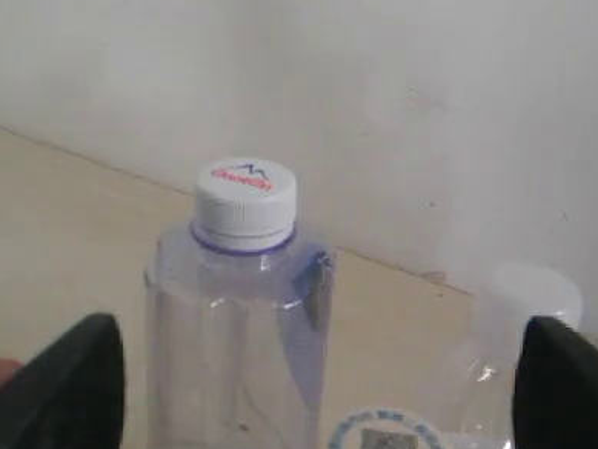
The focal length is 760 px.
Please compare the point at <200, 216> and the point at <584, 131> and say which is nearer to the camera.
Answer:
The point at <200, 216>.
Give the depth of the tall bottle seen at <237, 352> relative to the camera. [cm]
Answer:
24.5 cm.
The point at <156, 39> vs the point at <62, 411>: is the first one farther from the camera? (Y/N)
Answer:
Y.
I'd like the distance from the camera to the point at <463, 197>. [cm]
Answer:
55.8 cm.
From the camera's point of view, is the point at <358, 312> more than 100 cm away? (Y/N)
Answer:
N.
